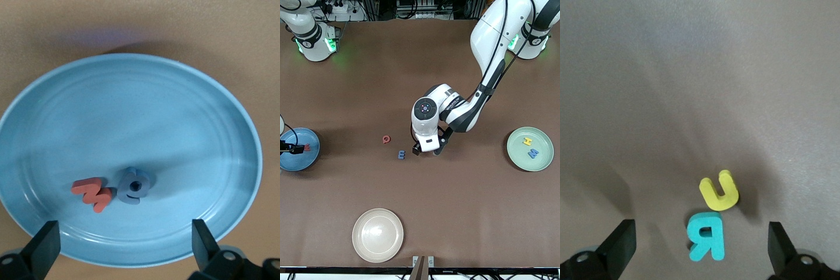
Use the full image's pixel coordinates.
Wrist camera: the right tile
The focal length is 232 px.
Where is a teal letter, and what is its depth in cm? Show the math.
Pixel: (704, 237)
Edge pixels: (704, 212), (706, 253)
Span in the image = √((706 − 704)² + (253 − 212)²) = 41 px
True span ≈ 3.0 cm
Distance = focal length × true span / span in the image = 232 × 3.0 / 41 = 17.0 cm
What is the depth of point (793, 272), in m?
0.10
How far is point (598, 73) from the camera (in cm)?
15.1
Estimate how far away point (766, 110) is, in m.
0.15
